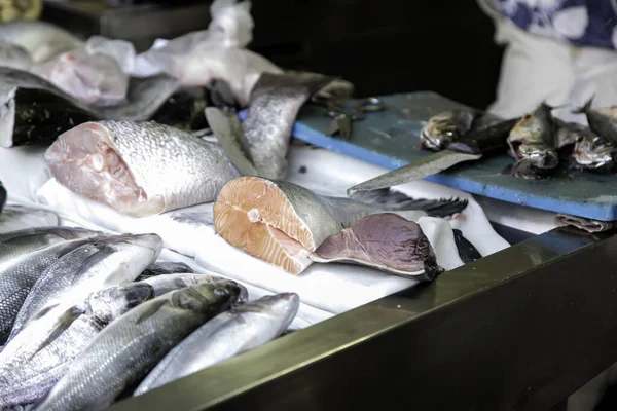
Estimate depth: the fish fin at (410,202). A rough figure will do. Reply in plain English. The camera is separated from the fish fin at (410,202) by 1.6 m.
Let me know the depth of the sliced fish piece at (296,218). A rough figure will do. Reply in plain English. By my estimate, the sliced fish piece at (296,218) is 1.4 m from the camera.
Depth estimate for point (603,139), please. A rough figure will do. Reply in plain English. Point (603,139) sits 1.6 m from the camera.
